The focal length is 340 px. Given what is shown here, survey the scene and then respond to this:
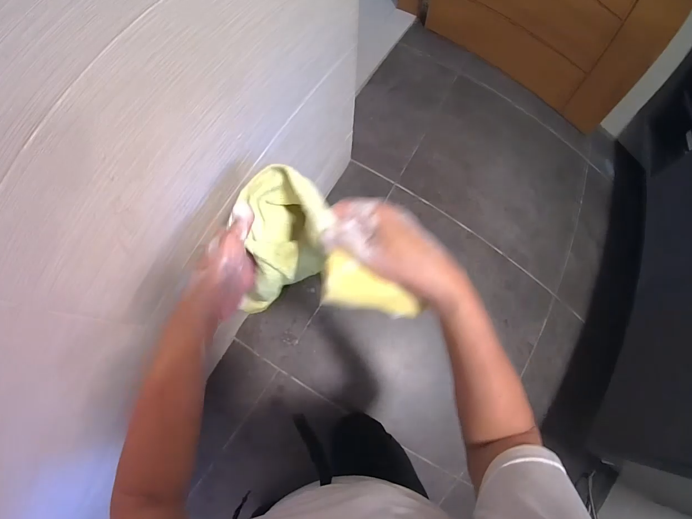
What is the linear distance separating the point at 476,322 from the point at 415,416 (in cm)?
68.6

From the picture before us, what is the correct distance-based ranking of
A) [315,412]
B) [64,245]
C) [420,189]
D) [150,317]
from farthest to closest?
1. [420,189]
2. [315,412]
3. [150,317]
4. [64,245]

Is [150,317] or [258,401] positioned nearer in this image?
[150,317]

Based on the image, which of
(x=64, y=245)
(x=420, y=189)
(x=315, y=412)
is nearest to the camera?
(x=64, y=245)

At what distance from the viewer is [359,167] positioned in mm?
976

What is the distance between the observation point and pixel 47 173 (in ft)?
0.543

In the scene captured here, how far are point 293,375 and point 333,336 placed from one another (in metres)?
0.146

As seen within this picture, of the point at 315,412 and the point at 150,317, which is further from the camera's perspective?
the point at 315,412

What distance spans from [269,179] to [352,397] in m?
0.674

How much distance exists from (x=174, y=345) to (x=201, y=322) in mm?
34

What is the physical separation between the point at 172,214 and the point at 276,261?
131 mm

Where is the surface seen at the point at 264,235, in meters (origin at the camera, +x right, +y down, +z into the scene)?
(-0.085, -0.025, 0.354)

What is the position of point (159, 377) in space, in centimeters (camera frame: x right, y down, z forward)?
(-16.3, 10.5, 25.9)

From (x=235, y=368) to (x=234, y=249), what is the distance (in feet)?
2.081

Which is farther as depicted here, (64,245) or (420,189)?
(420,189)

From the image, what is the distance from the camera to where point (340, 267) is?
0.290 m

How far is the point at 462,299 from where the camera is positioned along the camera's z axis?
0.896 feet

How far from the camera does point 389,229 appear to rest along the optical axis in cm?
27.7

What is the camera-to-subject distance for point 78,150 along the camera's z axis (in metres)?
0.184

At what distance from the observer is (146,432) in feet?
0.795

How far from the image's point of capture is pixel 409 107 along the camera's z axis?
1.067 m

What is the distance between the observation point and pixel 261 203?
13.84 inches

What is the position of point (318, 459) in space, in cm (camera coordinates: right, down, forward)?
(-3.0, 29.5, 44.7)
